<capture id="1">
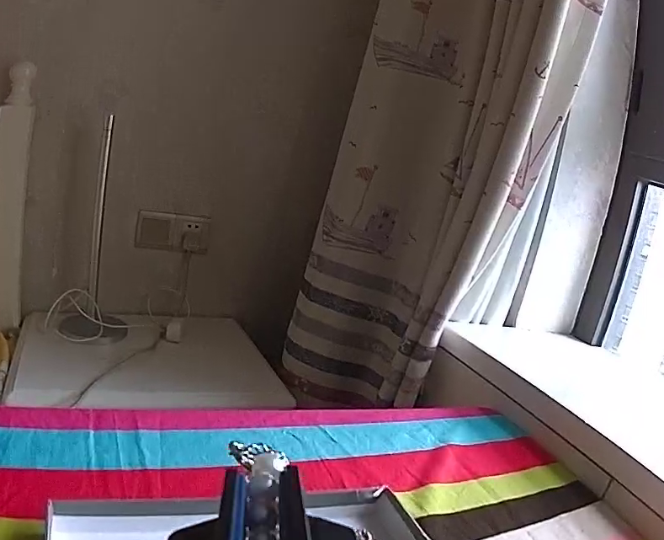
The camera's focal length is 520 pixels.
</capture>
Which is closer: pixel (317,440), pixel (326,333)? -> pixel (317,440)
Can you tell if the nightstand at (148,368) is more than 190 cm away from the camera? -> no
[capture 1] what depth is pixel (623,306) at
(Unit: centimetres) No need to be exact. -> approximately 103 cm
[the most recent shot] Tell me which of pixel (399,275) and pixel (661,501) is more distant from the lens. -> pixel (399,275)
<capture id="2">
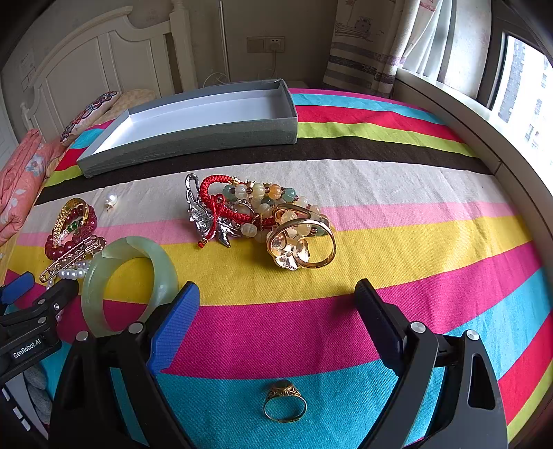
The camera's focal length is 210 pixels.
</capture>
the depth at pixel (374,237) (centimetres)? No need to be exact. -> approximately 14 cm
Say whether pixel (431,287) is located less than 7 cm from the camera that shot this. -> no
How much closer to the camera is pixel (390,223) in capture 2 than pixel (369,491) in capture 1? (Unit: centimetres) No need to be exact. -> 28 cm
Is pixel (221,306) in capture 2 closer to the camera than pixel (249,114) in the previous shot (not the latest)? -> yes
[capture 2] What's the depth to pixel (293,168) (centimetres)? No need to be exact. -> approximately 18 cm
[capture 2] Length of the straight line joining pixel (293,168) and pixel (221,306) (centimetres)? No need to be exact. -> approximately 13 cm
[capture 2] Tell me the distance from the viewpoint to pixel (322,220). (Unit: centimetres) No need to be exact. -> approximately 12 cm
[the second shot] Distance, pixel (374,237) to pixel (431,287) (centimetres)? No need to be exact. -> approximately 6 cm
